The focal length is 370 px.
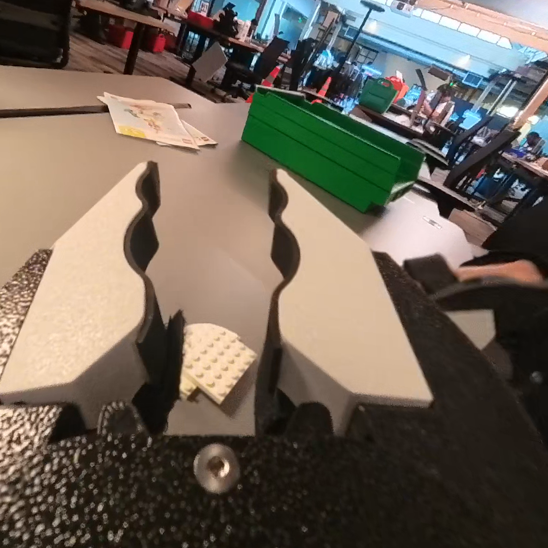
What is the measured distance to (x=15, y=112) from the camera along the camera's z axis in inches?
14.67

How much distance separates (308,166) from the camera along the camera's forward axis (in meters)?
0.630

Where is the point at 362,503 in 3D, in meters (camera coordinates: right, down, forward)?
(0.010, 0.027, 0.055)

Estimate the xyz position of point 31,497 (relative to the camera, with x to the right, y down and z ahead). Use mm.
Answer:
(-31, 27, 48)

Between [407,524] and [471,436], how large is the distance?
0.020 m

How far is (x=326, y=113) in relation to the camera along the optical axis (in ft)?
2.536

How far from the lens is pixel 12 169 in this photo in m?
0.291

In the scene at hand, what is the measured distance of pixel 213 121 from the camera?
70.3cm

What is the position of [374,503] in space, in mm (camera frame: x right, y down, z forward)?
(11, 27, 55)

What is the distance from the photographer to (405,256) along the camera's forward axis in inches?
21.62

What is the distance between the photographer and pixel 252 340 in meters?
0.279

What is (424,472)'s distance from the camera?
0.207ft

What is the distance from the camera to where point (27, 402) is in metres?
0.060
